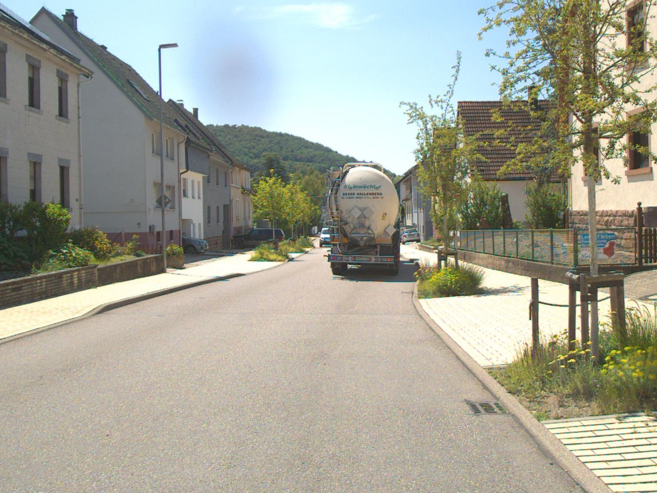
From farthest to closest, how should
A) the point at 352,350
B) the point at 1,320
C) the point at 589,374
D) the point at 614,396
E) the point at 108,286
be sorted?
the point at 108,286, the point at 1,320, the point at 352,350, the point at 589,374, the point at 614,396

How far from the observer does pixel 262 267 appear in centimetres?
3333

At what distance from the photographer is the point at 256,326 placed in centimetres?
1318

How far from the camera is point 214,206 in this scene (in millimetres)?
57580

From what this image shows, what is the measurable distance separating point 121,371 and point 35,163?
59.6ft

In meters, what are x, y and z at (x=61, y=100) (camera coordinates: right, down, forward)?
(-9.71, -5.06, 27.84)

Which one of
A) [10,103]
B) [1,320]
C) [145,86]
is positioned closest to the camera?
[1,320]

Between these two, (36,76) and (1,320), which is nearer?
(1,320)

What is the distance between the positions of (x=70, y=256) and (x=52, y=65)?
9091 millimetres

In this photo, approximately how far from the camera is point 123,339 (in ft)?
38.6

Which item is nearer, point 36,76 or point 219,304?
point 219,304

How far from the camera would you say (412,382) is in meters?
7.94

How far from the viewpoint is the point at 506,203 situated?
4097 centimetres

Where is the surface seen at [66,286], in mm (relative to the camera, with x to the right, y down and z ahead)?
(-6436, 930, 18878)

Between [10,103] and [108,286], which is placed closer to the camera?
[108,286]

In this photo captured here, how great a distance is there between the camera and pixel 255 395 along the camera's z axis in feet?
24.3

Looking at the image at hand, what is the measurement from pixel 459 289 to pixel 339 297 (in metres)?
3.00

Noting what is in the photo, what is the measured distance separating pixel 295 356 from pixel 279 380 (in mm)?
1643

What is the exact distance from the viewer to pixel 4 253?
65.8ft

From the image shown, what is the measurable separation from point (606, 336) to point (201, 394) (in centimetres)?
418

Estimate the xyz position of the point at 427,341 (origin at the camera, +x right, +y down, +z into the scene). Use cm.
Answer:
(147, 134, 1115)

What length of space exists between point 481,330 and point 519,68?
16.6 ft

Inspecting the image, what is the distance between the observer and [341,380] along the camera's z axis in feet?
26.3
